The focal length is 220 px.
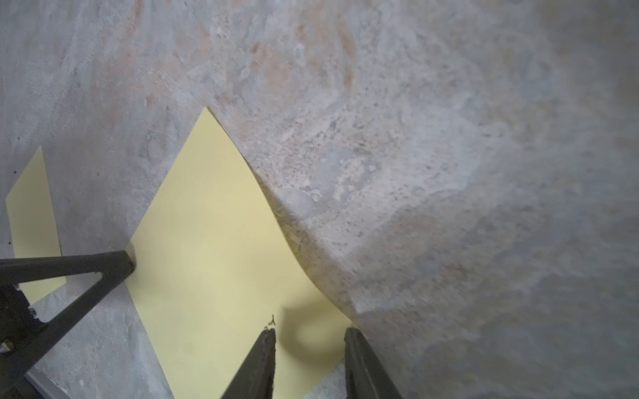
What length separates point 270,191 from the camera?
11.5 centimetres

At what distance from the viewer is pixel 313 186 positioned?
10.4 centimetres

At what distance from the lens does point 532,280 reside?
0.235ft

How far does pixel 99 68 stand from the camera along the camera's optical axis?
7.34 inches

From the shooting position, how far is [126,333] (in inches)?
7.08

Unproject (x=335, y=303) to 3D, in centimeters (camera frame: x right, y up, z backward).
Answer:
(1.2, -3.9, -10.1)

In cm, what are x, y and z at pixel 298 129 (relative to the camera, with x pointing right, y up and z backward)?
(-0.6, 3.6, -10.7)

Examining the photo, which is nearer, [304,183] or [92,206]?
[304,183]

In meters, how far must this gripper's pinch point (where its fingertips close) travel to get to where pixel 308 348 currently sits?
0.017

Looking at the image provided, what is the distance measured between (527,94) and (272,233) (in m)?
0.109

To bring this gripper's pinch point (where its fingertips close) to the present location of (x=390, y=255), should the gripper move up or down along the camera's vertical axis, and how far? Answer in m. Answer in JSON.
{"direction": "up", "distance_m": 0.034}

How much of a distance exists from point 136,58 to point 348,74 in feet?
0.541

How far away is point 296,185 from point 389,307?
6.4cm

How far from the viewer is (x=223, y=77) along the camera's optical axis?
0.416 feet

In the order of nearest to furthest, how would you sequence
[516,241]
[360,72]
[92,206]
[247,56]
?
[516,241] < [360,72] < [247,56] < [92,206]

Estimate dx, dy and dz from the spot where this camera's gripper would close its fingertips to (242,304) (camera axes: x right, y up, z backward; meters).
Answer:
(-0.038, 0.002, -0.029)

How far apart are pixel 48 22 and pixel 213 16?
242 millimetres

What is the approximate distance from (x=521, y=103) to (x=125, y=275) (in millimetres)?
241

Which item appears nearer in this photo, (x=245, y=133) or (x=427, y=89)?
(x=427, y=89)

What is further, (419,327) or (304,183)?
(304,183)

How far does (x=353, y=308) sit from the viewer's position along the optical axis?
0.097m

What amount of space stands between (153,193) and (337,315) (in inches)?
5.78

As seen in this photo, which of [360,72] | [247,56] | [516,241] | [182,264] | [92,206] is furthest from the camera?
[92,206]

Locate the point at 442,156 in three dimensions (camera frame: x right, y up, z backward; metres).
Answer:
(0.049, 0.019, -0.081)

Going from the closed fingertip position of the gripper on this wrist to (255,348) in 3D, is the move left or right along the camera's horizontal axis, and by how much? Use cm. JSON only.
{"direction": "left", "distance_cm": 2.0}

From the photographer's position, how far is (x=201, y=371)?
0.463 feet

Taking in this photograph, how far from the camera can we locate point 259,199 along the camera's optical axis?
118mm
